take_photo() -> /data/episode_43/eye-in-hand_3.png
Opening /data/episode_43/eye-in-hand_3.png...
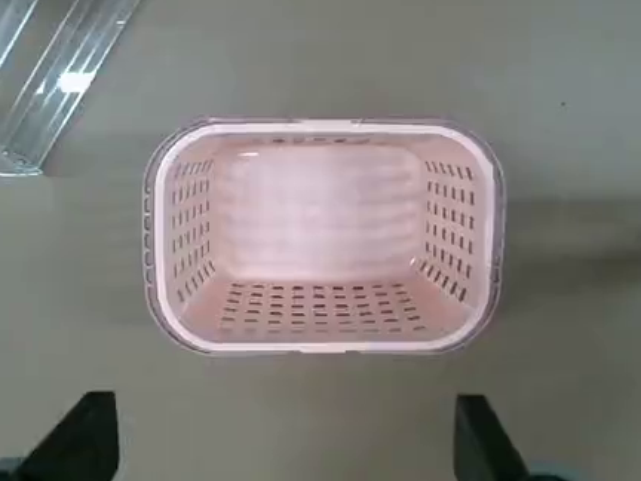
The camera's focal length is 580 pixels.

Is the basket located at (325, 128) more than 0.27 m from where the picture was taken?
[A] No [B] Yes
B
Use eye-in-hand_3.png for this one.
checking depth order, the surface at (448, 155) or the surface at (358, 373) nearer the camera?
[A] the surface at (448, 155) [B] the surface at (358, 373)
A
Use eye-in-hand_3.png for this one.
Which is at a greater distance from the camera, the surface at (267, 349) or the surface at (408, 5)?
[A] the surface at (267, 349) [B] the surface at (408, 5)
B
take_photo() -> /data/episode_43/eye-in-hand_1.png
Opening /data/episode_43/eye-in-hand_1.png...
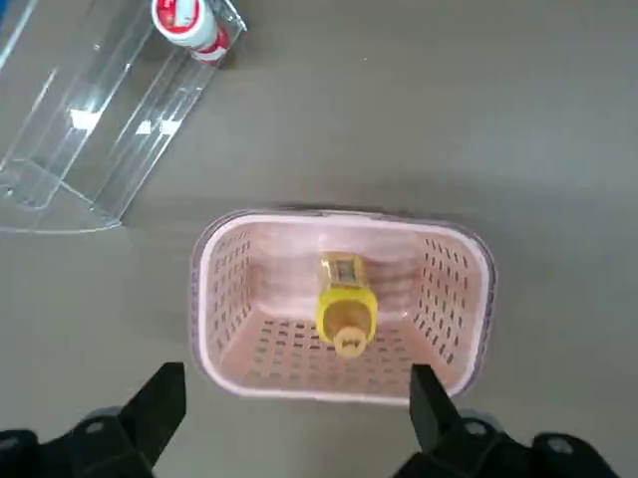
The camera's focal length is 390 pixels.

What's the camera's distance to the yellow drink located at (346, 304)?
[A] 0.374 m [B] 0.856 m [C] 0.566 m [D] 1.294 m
A
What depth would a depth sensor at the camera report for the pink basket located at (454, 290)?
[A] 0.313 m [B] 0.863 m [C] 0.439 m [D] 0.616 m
C
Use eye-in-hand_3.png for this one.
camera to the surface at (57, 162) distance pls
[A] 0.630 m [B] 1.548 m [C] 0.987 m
A
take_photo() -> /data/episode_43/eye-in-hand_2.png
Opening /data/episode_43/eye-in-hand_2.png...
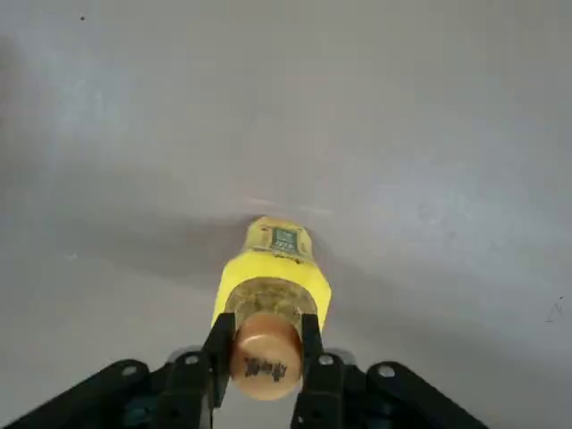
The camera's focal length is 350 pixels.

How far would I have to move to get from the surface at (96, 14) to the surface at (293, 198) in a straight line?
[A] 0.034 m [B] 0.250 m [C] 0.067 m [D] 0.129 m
B
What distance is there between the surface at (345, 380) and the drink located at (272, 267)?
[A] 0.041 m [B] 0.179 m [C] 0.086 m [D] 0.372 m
C
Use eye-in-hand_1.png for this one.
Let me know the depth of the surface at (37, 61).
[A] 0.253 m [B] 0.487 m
B
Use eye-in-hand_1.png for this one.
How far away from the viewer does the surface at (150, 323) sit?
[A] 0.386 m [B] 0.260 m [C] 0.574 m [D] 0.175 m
C
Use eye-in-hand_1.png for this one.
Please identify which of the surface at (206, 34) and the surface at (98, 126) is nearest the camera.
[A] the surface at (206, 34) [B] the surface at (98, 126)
A
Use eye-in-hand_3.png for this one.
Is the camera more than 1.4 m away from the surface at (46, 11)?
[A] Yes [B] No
B
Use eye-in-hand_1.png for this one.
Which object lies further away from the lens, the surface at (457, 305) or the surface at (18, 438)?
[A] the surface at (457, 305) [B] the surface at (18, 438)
A
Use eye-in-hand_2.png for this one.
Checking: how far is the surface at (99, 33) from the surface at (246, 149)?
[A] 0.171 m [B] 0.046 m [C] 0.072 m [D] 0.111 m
A
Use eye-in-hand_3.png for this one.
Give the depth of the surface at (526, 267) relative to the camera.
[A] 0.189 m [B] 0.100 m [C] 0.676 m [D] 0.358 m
C
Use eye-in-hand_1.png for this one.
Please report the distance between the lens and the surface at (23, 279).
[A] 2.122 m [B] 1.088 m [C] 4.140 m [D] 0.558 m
D
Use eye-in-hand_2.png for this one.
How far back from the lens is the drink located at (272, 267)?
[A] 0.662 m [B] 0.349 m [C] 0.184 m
C
